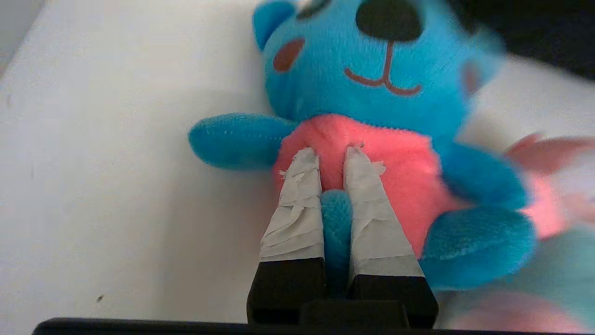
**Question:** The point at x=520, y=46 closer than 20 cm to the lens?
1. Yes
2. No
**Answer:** 2. No

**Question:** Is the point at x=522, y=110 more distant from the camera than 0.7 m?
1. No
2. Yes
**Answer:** 1. No

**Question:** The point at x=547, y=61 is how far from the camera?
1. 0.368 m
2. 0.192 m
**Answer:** 1. 0.368 m

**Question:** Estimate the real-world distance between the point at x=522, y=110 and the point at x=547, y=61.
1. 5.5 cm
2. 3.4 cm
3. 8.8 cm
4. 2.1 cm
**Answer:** 3. 8.8 cm

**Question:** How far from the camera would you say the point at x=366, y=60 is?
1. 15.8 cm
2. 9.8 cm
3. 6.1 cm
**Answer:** 1. 15.8 cm

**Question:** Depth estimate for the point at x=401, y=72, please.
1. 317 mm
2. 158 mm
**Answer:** 2. 158 mm

